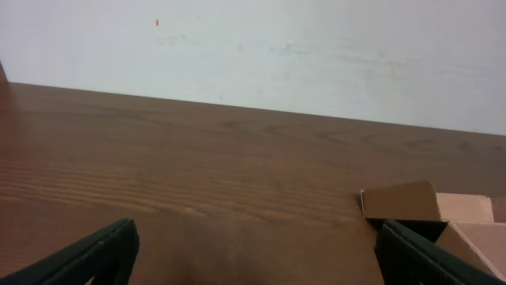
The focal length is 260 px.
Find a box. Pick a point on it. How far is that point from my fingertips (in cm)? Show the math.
Where the fingertips would meet: at (252, 233), depth ≈ 9.5 cm
Box: at (409, 201), depth ≈ 26.5 cm
Forward = object depth - fingertip depth = 26.5 - 9.5 = 17.0 cm
Right of the fingertips ≈ 16.2 cm
Down from the fingertips ≈ 2.7 cm
Total distance = sqrt(forward^2 + right^2 + down^2) = sqrt(17.0^2 + 16.2^2 + 2.7^2) = 23.6 cm
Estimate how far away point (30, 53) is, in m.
0.561
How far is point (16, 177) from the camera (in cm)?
33.7
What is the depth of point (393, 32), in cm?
51.6
